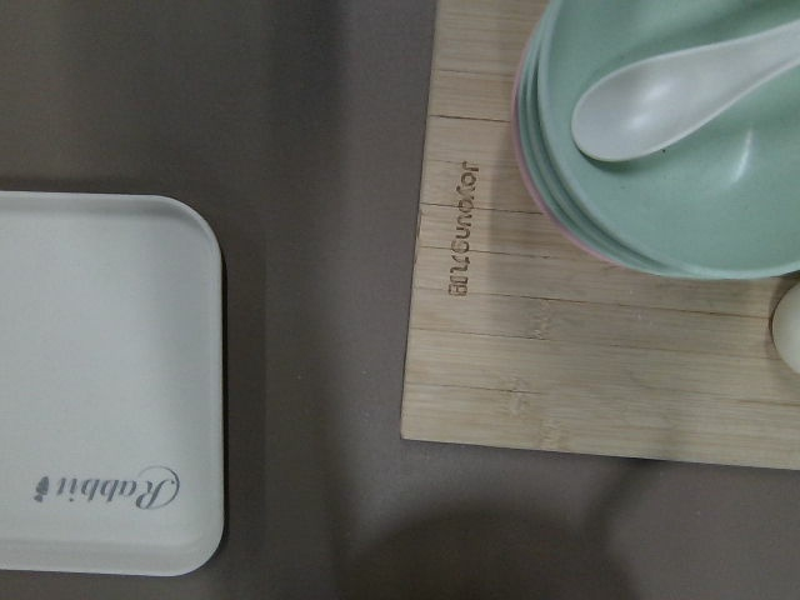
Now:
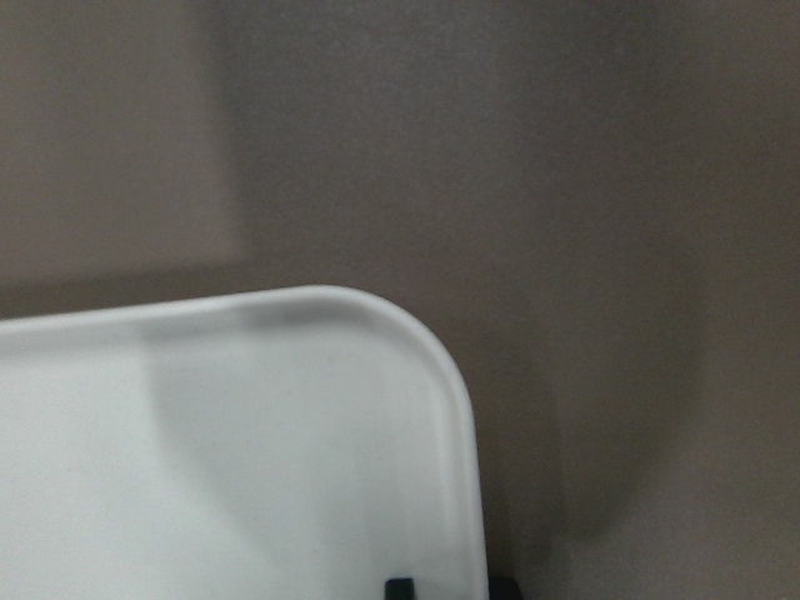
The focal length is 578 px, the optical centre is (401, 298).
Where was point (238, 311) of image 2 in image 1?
[132, 205]
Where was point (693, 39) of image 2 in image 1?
[339, 123]
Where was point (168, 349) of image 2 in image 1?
[97, 218]
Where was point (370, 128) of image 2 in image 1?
[202, 135]
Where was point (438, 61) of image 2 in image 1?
[234, 113]
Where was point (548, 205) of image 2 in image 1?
[273, 182]
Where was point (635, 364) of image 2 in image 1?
[303, 256]
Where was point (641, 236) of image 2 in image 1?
[311, 202]
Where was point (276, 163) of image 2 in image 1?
[159, 143]
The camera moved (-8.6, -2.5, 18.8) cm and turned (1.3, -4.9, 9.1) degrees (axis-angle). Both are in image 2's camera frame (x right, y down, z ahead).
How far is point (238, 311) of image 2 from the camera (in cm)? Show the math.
Same point in image 1: (132, 205)
Lens distortion: small
Without the rotation = (132, 205) rotated by (-1.3, 4.9, -9.1) degrees = (181, 260)
Disparity in x = 181 − 238 = -57 px
Pixels from centre = 181 − 401 = -220 px
Depth = (focal length × move right − pixels from centre × move ahead) ÷ disparity = (578 × (-8.6) − (-220) × 18.8) ÷ (-57) = (-4970.8 − (-4136)) ÷ (-57) = -834.8 ÷ (-57) = 14.6 cm
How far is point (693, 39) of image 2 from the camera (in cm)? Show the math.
Same point in image 1: (339, 123)
Lens distortion: small
Without the rotation = (339, 123) rotated by (-1.3, 4.9, -9.1) degrees = (363, 146)
Disparity in x = 363 − 693 = -330 px
Pixels from centre = 363 − 401 = -38 px
Depth = (focal length × move right − pixels from centre × move ahead) ÷ disparity = (578 × (-8.6) − (-38) × 18.8) ÷ (-330) = (-4970.8 − (-714.4)) ÷ (-330) = -4256.4 ÷ (-330) = 12.9 cm
